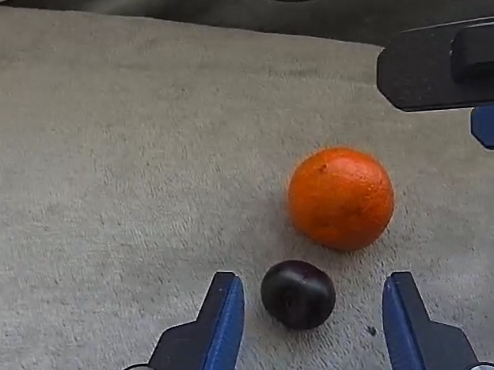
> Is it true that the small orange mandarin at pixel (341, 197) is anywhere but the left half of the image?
yes
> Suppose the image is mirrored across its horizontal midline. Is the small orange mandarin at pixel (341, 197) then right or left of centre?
right
